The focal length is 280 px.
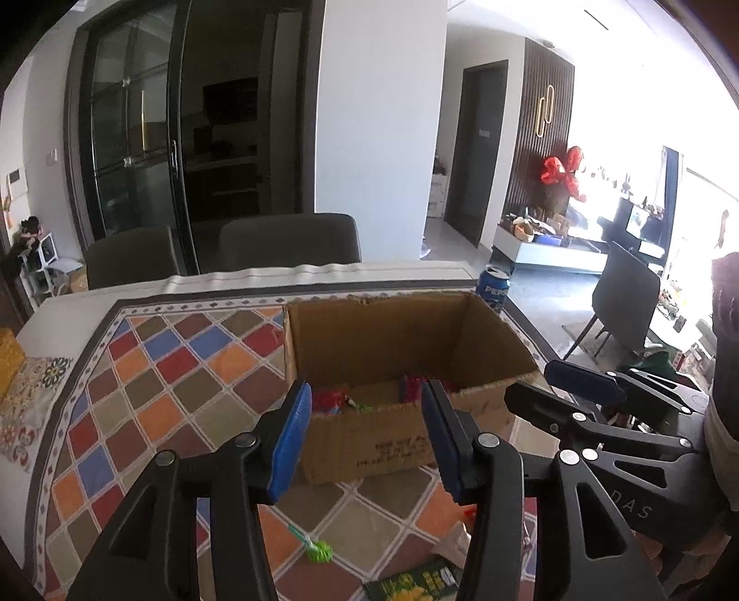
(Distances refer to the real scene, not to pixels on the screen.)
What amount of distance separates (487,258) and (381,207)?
168.3 cm

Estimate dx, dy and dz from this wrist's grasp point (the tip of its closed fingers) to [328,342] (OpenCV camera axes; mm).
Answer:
(-44, -2, 201)

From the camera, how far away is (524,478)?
6.2cm

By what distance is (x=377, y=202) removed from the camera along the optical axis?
136.7 cm

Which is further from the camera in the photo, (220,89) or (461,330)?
(220,89)

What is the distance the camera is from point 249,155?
261.9 centimetres

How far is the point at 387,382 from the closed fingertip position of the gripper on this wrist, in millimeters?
278

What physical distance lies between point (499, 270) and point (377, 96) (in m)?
1.081

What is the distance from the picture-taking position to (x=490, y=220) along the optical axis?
8.236 feet

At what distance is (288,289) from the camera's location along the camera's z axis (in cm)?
59.5

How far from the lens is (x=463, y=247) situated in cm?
281.2

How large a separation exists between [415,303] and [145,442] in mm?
410

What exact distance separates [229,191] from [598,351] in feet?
12.496

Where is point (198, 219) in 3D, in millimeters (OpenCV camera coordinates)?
(-1995, -1131, 2835)

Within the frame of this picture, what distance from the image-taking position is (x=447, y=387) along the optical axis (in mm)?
390

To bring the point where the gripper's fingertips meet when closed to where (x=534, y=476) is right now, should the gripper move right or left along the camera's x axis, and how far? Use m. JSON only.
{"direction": "right", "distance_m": 0.049}

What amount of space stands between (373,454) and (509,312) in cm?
47.7

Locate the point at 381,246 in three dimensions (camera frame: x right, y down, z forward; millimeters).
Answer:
(84, -370, 1526)

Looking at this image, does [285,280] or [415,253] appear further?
[415,253]

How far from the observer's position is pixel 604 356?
150.5 centimetres

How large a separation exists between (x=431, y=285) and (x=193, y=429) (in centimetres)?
56.0

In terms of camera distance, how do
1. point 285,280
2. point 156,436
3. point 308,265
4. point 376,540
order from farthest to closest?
1. point 308,265
2. point 285,280
3. point 156,436
4. point 376,540

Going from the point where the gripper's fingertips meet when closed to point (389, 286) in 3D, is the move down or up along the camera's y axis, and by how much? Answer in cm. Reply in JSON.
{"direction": "up", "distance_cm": 9.5}

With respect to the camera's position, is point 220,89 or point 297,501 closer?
point 297,501

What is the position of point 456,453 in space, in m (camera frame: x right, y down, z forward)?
(0.027, 0.042, 0.075)

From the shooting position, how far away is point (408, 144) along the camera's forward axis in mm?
1203

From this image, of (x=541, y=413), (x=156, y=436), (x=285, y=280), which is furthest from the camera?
(x=285, y=280)
